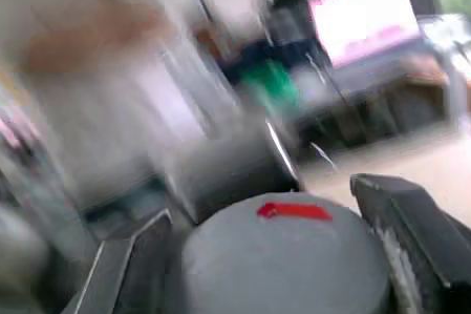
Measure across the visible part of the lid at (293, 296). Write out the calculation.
Real span ≈ 4.2 cm
Opposite edges: (165, 296), (387, 296)
Span in the image = 387 - 165 = 222 px
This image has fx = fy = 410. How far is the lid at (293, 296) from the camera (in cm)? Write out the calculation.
Distance = focal length · real span / span in the image = 410 · 4.2 / 222 = 7.8 cm
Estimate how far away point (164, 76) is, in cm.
123.1
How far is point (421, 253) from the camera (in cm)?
6.5
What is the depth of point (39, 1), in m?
0.920
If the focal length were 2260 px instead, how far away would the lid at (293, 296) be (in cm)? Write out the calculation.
Distance = focal length · real span / span in the image = 2260 · 4.2 / 222 = 42.8 cm
